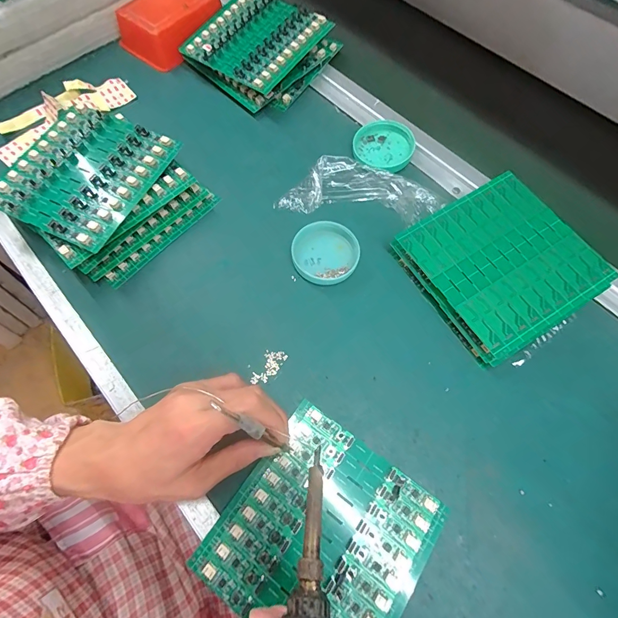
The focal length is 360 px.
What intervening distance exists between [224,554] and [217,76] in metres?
0.494

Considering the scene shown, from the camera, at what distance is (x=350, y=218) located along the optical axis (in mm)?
373

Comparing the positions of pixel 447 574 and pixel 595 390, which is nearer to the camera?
pixel 447 574

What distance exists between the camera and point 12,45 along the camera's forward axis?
0.388 metres

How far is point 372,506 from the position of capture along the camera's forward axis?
0.273m

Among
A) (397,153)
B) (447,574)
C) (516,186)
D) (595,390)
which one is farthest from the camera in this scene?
(397,153)

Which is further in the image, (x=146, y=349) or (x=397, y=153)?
(x=397, y=153)

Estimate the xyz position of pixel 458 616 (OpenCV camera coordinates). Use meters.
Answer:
(0.102, 0.209, 0.254)

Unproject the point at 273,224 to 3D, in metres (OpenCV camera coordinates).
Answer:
(-0.037, -0.088, 0.362)

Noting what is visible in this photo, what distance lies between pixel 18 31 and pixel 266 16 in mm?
287

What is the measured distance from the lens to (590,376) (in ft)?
1.040

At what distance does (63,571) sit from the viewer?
278 mm

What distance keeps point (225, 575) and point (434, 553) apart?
14.9 cm

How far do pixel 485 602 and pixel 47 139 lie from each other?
1.766ft

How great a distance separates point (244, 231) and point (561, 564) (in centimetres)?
37.1

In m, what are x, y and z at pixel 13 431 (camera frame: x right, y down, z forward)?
(-0.201, 0.083, 0.238)

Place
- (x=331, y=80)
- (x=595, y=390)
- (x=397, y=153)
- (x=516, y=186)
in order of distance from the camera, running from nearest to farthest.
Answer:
1. (x=595, y=390)
2. (x=516, y=186)
3. (x=397, y=153)
4. (x=331, y=80)

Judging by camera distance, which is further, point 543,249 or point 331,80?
point 331,80

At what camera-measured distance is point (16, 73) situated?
0.411 m

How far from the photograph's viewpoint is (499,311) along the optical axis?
0.306 m

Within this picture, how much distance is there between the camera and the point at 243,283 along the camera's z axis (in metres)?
0.342

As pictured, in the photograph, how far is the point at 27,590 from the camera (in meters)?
0.230

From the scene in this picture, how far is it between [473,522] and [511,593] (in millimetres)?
46
